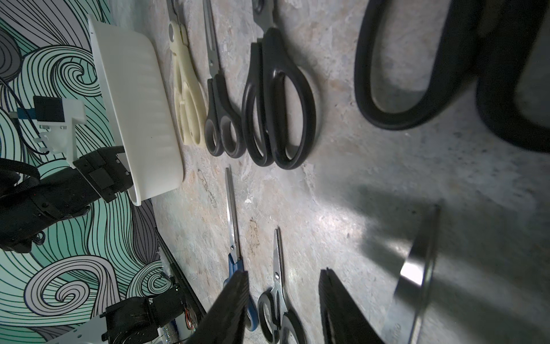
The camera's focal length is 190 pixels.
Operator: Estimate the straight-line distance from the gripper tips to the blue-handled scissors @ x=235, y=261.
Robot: ~5 inches.
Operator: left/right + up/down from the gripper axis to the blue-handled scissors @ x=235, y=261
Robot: 2 inches left, 4 inches down.
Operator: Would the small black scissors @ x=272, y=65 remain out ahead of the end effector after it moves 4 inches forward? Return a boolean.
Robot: False
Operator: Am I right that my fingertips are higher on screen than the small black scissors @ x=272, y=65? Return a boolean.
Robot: False.
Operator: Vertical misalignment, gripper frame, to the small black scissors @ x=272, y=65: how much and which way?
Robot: 3 inches up.
